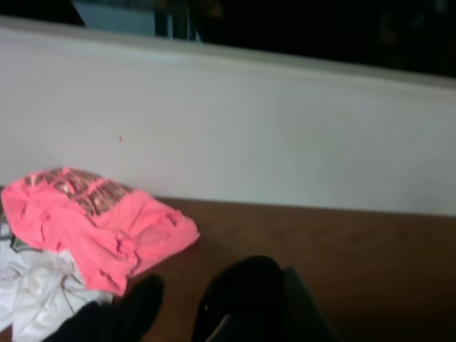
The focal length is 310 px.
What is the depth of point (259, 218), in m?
0.779
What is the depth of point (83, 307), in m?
0.487
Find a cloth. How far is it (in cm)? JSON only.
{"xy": [28, 293], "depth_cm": 51.9}
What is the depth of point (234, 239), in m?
0.714
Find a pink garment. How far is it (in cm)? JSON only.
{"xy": [73, 212], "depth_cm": 64.3}
